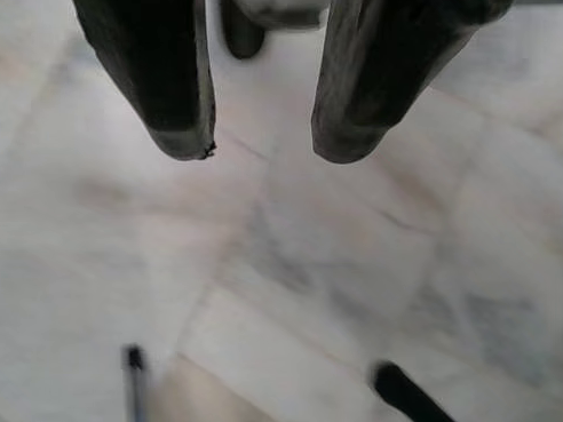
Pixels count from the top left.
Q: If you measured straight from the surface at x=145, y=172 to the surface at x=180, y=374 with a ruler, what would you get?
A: My estimate is 0.301 m.
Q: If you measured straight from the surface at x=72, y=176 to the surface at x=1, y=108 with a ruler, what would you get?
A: My estimate is 0.129 m.
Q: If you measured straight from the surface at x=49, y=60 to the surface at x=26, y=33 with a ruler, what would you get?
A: My estimate is 0.044 m.
